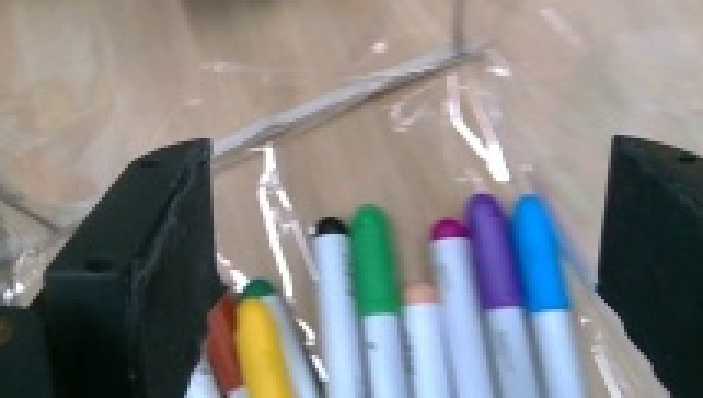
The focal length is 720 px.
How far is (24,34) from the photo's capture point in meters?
0.346

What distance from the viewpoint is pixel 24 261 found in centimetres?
30.9

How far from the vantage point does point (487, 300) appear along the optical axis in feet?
0.902

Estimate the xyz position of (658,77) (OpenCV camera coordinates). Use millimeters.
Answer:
(136, -54, 313)

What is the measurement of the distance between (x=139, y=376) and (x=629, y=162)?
0.070 m

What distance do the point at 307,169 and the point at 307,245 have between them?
0.111 feet

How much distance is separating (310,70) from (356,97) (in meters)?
0.028

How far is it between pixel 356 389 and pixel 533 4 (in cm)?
19.2

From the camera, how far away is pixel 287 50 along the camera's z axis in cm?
33.3

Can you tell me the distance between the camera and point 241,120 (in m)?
0.323

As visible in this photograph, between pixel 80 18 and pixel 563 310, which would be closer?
pixel 563 310

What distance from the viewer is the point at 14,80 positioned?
33.8 centimetres

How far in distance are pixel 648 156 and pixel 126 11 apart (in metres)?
0.304

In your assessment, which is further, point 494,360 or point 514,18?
point 514,18

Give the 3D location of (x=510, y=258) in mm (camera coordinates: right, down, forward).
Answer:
(62, 22, 280)

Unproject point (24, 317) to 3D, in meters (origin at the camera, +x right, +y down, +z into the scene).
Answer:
(-0.032, 0.011, 0.070)

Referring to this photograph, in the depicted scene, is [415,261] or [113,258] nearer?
[113,258]

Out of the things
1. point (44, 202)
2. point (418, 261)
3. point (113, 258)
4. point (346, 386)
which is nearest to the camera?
point (113, 258)

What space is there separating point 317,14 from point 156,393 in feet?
0.929

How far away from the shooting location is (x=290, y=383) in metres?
0.270

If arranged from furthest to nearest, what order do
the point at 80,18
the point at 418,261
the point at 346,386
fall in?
the point at 80,18 → the point at 418,261 → the point at 346,386

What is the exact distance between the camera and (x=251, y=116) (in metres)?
0.323

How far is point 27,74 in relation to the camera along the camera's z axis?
339mm
